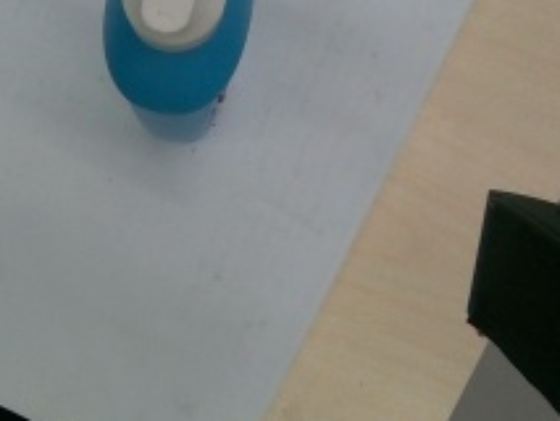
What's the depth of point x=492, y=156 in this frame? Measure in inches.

16.1in

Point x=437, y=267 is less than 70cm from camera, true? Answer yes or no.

yes

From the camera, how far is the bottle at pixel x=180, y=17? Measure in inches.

6.4in

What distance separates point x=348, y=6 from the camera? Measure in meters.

0.370m

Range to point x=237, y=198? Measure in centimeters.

36.8cm

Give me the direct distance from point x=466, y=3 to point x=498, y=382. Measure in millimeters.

942mm

